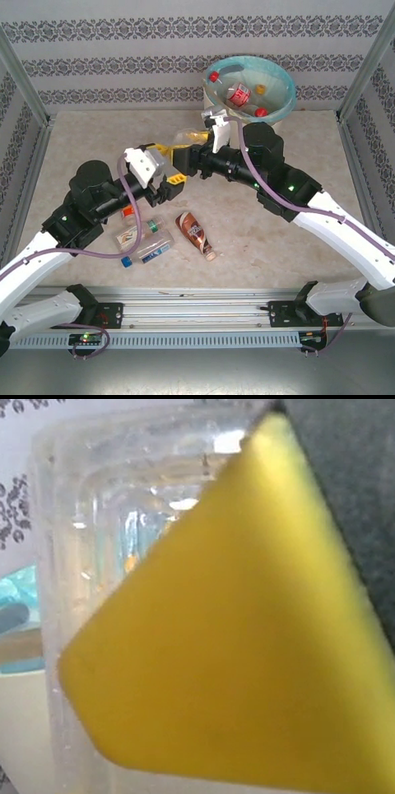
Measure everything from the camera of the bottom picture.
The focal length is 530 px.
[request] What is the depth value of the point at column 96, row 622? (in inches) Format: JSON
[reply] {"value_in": 2.2}
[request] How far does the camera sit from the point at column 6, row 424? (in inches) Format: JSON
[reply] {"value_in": 24.8}
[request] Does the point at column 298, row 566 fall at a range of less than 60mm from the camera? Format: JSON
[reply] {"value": true}
